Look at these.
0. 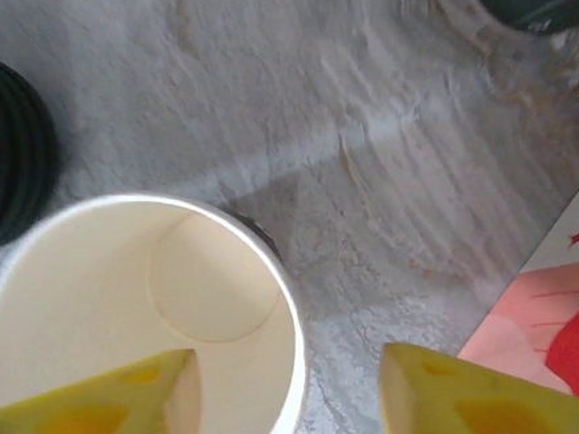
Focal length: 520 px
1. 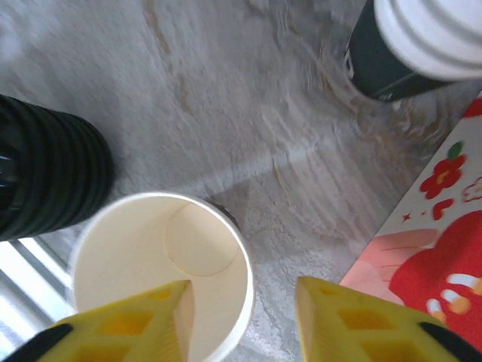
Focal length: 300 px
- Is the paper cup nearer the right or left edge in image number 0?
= left
